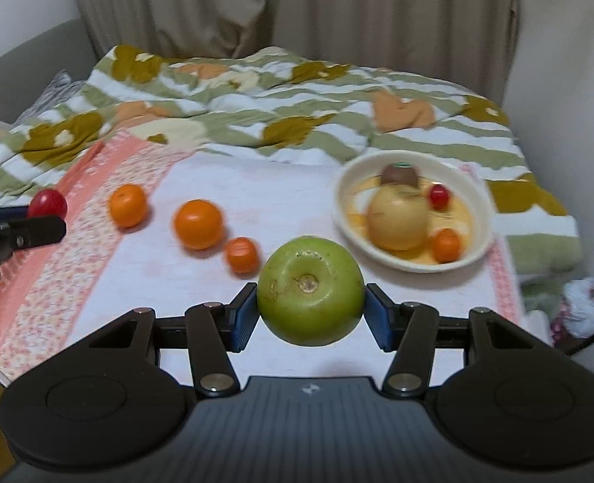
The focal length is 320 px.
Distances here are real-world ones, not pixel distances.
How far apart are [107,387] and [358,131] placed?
0.836m

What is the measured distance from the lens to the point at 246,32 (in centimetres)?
116.6

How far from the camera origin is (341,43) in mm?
1248

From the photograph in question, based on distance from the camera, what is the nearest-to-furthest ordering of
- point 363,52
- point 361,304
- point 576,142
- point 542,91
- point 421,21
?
point 361,304 < point 576,142 < point 542,91 < point 421,21 < point 363,52

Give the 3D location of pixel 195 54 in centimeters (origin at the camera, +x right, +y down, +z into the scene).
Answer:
(-49.4, -87.6, 127.7)

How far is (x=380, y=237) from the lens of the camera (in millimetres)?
318

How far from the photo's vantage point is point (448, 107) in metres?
0.910

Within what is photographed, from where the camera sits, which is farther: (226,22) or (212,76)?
(226,22)

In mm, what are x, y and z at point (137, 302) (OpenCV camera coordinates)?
(-171, 68, 310)

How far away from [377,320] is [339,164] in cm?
64.2

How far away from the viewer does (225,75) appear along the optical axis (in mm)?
1056

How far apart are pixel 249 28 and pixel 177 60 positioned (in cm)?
38.5

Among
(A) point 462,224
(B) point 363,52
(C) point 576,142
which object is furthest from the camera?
(B) point 363,52

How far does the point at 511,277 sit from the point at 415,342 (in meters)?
0.308

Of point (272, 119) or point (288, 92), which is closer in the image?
point (272, 119)

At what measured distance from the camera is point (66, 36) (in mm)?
1051

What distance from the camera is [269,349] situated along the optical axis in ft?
0.913

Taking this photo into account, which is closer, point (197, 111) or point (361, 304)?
point (361, 304)

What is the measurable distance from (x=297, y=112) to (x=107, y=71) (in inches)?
31.73

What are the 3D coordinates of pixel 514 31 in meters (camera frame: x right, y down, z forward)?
(0.888, -0.835, 0.860)

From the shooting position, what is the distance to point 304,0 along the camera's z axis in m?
1.098

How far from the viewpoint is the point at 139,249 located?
358 mm

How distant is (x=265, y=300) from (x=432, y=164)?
36.3 centimetres
